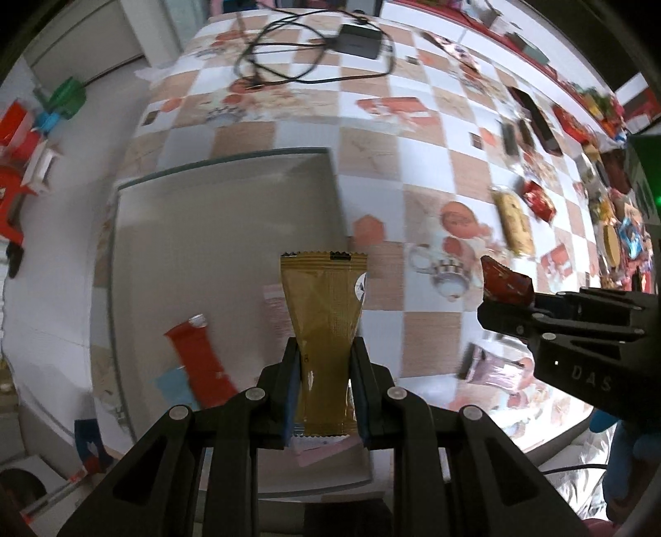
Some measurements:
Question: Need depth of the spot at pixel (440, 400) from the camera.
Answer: 231 mm

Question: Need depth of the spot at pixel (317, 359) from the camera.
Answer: 115 mm

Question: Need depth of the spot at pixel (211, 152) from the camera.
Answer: 236 mm

